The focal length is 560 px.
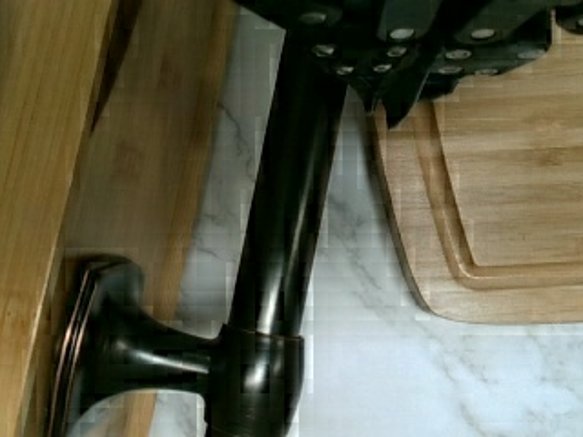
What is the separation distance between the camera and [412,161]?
21.9 centimetres

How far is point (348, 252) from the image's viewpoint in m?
0.231

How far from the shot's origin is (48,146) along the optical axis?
0.407ft

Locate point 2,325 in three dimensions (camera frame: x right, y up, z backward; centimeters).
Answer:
(-6.2, -2.3, -11.9)

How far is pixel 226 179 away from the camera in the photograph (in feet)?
0.747

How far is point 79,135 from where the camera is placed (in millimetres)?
124

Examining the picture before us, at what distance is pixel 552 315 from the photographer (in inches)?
8.41

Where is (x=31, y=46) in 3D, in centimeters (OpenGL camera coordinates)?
(-5.9, 3.9, -12.7)

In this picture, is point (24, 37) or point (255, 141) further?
point (255, 141)

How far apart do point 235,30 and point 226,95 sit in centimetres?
2.7

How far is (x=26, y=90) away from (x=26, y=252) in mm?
37

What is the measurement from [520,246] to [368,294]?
2.36 inches

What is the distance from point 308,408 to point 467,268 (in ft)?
0.274

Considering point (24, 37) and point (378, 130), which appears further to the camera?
point (378, 130)

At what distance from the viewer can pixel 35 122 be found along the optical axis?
12.5cm

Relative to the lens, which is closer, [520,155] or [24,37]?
[24,37]

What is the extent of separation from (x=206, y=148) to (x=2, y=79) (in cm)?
10.5

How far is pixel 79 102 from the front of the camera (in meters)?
0.125

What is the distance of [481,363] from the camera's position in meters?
0.227

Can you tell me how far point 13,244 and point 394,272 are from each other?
0.151 m

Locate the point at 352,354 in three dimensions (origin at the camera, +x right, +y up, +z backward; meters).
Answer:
(0.025, -0.055, -0.229)
